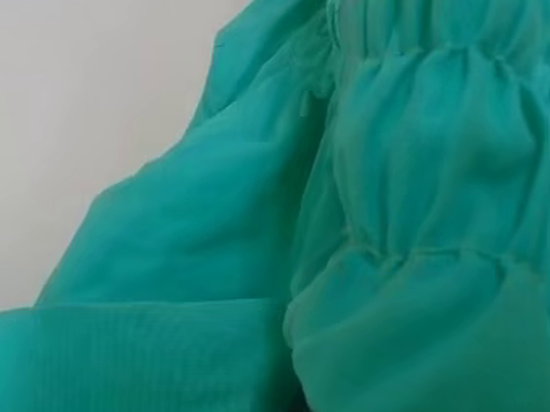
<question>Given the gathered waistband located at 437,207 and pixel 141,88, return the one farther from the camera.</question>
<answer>pixel 141,88</answer>
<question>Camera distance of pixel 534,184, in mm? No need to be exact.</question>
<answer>around 72 millimeters</answer>
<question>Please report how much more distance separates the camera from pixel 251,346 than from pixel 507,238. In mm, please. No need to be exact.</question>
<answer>around 26 millimeters</answer>
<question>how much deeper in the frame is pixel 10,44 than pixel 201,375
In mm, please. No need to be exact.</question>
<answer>around 187 millimeters</answer>
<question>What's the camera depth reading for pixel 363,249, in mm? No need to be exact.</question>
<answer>around 73 millimeters</answer>
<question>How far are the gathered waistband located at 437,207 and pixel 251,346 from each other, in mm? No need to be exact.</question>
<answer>around 39 millimeters</answer>
